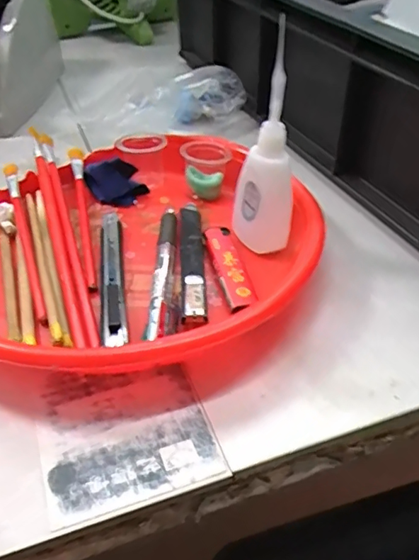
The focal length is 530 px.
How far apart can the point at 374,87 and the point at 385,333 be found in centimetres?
17.3

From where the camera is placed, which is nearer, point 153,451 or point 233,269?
point 153,451

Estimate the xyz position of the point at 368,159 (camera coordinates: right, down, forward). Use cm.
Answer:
(11.9, -9.0, 40.0)

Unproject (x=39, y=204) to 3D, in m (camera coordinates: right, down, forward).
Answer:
(-0.125, -0.055, 0.399)

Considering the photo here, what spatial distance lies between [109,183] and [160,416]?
0.207 meters

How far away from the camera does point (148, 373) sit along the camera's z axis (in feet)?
0.935

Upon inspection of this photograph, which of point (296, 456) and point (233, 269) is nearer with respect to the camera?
point (296, 456)

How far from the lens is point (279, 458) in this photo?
24.6 cm

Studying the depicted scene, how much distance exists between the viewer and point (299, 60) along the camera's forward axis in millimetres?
496

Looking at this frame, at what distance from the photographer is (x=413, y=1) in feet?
1.471

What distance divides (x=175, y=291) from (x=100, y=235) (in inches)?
3.11

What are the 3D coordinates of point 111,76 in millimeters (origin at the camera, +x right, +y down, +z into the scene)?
(-112, -231, 623)

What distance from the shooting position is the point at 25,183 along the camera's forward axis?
0.412 metres

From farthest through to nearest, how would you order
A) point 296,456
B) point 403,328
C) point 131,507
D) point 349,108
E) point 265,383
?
point 349,108, point 403,328, point 265,383, point 296,456, point 131,507

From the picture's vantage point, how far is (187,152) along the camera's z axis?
407 millimetres

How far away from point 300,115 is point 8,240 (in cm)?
30.9

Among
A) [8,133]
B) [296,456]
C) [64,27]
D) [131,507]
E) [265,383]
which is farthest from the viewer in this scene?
[64,27]

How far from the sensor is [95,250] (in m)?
0.355

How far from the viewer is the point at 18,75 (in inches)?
21.91

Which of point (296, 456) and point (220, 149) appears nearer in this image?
point (296, 456)

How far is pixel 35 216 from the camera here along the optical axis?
38.7 centimetres

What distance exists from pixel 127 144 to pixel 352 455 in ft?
0.937

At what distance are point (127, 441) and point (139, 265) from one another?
132 mm
